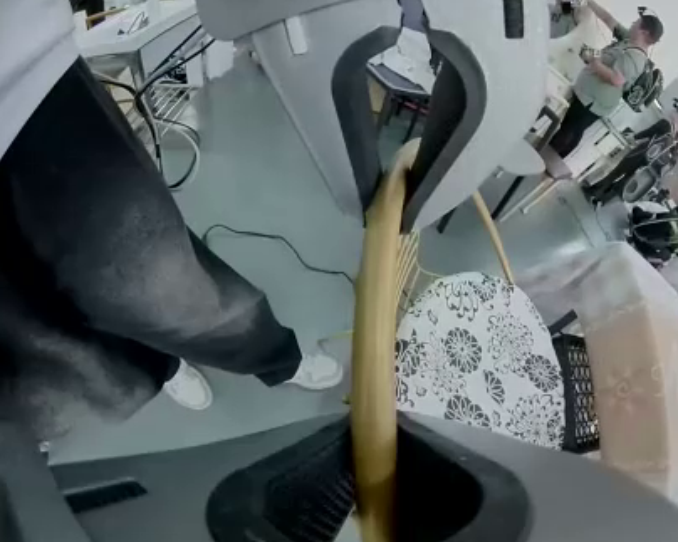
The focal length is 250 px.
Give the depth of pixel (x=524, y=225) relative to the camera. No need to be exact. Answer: 1363 mm
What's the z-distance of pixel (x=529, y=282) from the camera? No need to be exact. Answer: 611 mm
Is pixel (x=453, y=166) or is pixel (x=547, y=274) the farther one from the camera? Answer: pixel (x=547, y=274)
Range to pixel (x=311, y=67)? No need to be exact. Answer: 76 mm
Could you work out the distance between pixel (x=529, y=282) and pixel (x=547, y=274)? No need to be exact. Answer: 64 mm
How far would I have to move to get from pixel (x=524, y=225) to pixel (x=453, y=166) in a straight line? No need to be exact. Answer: 1721 mm
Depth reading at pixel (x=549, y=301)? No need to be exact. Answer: 558 mm
